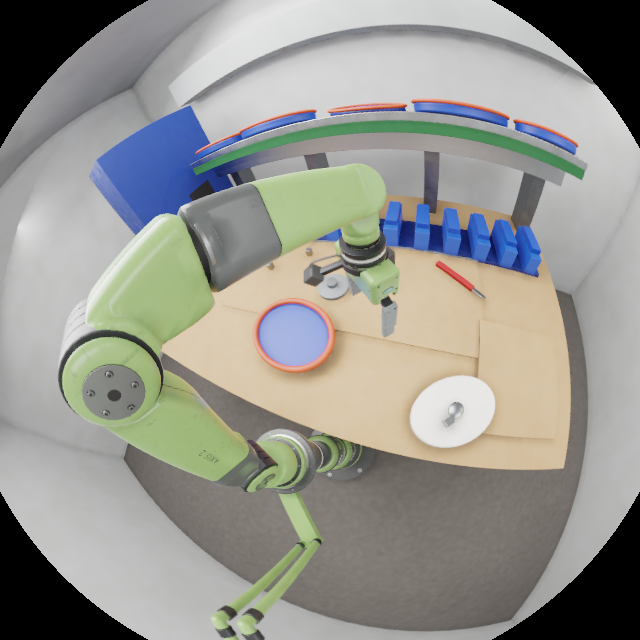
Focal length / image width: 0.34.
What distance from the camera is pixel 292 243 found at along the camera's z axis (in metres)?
0.149

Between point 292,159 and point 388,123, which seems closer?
point 388,123

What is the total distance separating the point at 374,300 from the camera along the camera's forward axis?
0.293 m

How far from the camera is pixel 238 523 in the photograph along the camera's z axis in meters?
1.021

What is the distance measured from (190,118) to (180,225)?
1622 millimetres

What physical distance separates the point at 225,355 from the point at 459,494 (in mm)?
1546

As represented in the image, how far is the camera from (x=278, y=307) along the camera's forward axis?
0.807m

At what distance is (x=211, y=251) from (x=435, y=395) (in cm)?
60.6

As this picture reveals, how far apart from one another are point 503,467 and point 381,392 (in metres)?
0.471

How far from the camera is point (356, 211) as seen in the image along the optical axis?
0.191 meters

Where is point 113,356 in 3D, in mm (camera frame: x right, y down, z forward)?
(-102, 18, 73)

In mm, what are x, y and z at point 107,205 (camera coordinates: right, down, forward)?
(-1915, -1032, 1099)

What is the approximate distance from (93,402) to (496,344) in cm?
84.4

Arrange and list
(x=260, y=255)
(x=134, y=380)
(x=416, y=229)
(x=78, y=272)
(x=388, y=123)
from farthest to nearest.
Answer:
(x=78, y=272) > (x=416, y=229) > (x=388, y=123) > (x=260, y=255) > (x=134, y=380)

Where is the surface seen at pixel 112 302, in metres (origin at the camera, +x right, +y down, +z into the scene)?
(-0.102, -0.009, 0.073)

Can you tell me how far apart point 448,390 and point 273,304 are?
2.137 feet

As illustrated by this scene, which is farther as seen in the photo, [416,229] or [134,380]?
[416,229]

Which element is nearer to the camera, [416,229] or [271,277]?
[416,229]

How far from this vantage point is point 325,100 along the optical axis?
0.894 m

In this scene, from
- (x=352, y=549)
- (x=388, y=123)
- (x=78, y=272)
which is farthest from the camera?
(x=78, y=272)

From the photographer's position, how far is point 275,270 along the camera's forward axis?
0.973 meters

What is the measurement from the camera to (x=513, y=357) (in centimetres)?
50.7

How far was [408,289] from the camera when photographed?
2.449ft
